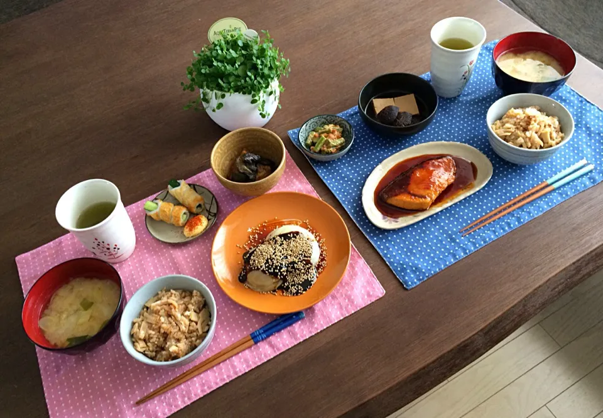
[INFO] width across the white teacup @ <103, 232>: 0.065m
[INFO] breadth of the small ceramic dish @ <281, 211>: 0.165m
[INFO] gripper opening for the red lacquer bowl @ <52, 285>: 0.118m
[INFO] the red lacquer bowl @ <52, 285> depth from viewpoint: 0.682m
[INFO] the small ceramic dish @ <281, 211> depth value: 0.762m
[INFO] the white teacup @ <103, 232> span: 0.101m
[INFO] distance between the white teacup @ <103, 232> and the wooden chopsticks @ <227, 353>: 0.188m
